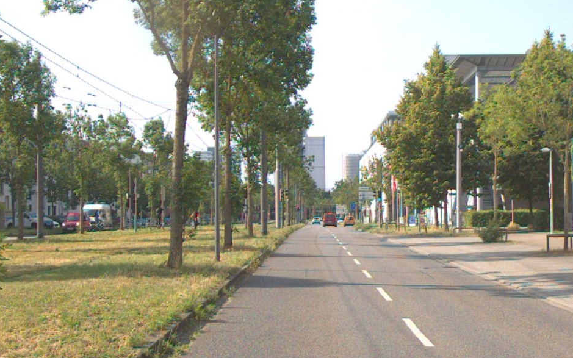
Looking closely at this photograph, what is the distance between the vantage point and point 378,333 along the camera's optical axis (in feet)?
40.8

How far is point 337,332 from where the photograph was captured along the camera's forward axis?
1236cm

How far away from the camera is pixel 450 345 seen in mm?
11391

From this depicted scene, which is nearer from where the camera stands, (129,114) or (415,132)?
(415,132)

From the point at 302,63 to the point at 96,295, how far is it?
2059cm

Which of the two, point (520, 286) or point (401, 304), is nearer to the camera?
point (401, 304)

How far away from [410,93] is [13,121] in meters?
28.7

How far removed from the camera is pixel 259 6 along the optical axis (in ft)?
60.9

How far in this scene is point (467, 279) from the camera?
76.8 ft

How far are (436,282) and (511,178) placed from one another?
152 ft

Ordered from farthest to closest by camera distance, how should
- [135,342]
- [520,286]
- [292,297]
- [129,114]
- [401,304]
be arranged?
[129,114], [520,286], [292,297], [401,304], [135,342]

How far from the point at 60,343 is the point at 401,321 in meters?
5.65

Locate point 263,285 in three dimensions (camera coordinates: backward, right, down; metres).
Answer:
(-20.46, -0.47, 2.11)

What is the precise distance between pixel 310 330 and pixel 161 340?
272 centimetres

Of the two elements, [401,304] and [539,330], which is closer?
[539,330]

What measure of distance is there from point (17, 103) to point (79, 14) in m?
26.3

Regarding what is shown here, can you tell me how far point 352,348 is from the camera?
10.9 meters

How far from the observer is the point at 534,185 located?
66720 mm

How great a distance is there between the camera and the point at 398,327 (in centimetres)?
1307

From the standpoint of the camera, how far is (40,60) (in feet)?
159

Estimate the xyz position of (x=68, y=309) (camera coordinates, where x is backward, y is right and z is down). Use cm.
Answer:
(-1327, -291, 166)

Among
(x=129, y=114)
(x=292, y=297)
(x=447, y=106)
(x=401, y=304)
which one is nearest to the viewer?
(x=401, y=304)

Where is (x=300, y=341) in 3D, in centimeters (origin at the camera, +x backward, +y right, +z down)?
(-1153, 16, 183)
